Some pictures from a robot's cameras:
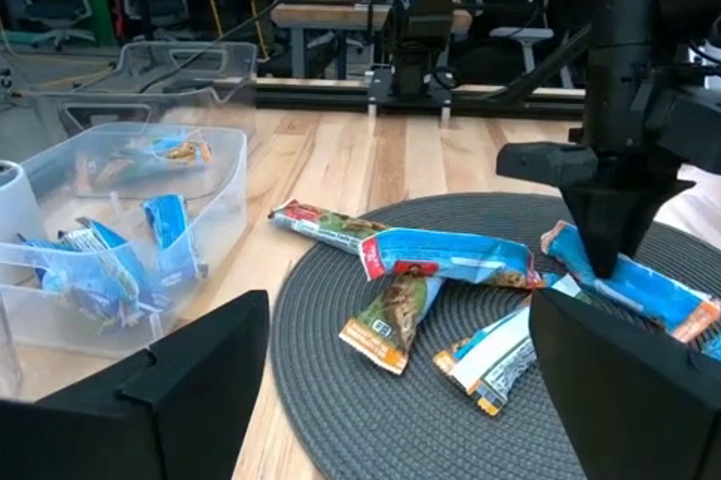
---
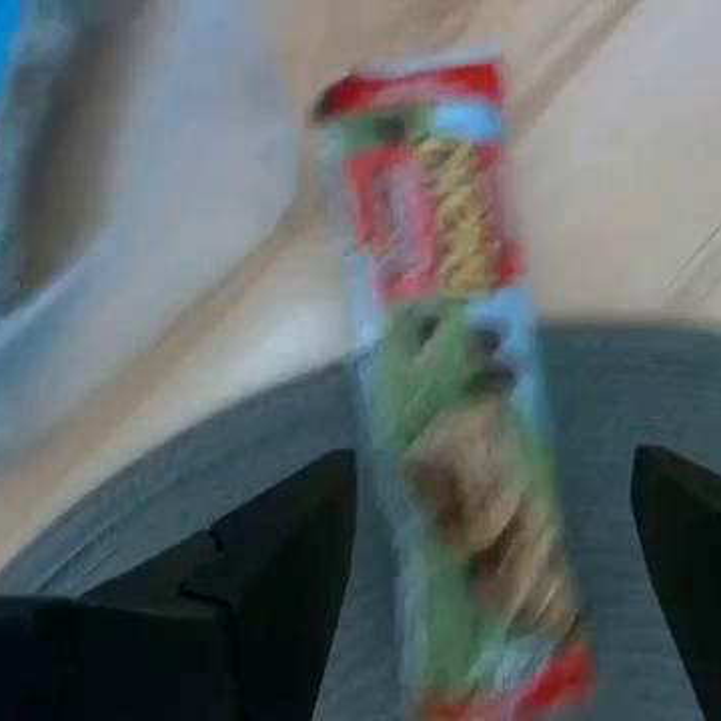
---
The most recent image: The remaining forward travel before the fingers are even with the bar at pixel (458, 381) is 2.2 centimetres.
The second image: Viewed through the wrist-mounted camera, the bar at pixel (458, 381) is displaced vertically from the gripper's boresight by 0.9 centimetres up.
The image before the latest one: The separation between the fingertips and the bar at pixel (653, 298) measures 28.5 centimetres.
